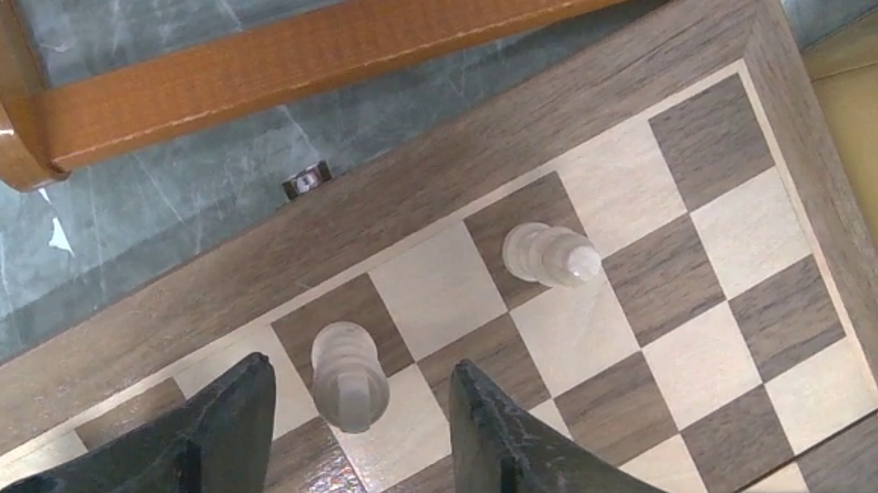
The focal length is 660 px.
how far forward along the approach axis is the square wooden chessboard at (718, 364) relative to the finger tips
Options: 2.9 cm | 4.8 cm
2.9 cm
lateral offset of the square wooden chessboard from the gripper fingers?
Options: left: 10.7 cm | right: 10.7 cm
right: 10.7 cm
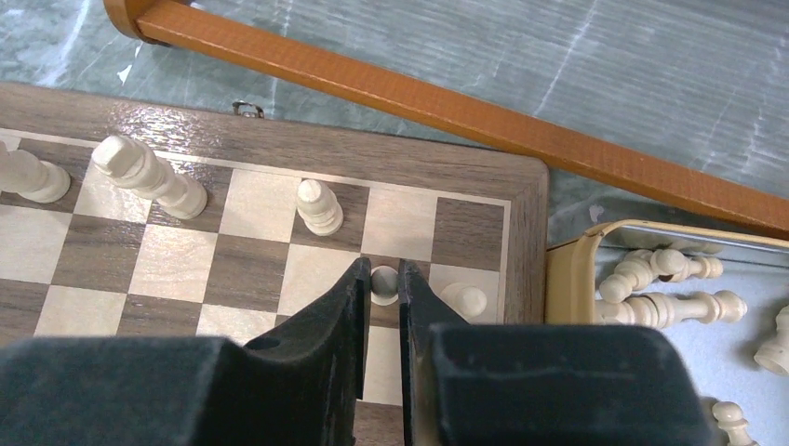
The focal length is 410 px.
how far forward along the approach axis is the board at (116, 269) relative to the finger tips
0.9 cm.
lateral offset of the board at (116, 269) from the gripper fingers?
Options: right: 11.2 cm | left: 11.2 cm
left: 11.2 cm
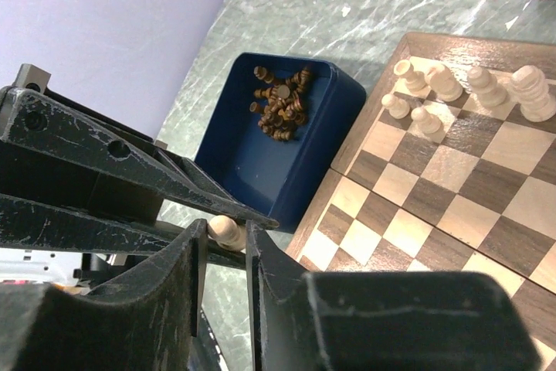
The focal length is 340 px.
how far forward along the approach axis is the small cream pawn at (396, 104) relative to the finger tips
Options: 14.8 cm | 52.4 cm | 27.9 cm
14.8 cm
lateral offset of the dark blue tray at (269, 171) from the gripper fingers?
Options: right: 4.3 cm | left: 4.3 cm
right: 4.3 cm
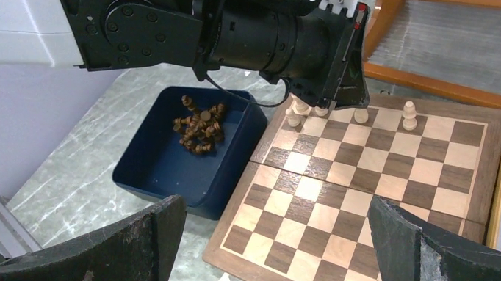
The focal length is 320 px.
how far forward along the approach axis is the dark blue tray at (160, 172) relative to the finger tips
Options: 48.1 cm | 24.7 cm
24.7 cm
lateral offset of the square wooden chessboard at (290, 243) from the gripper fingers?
Right: 0.8 cm.
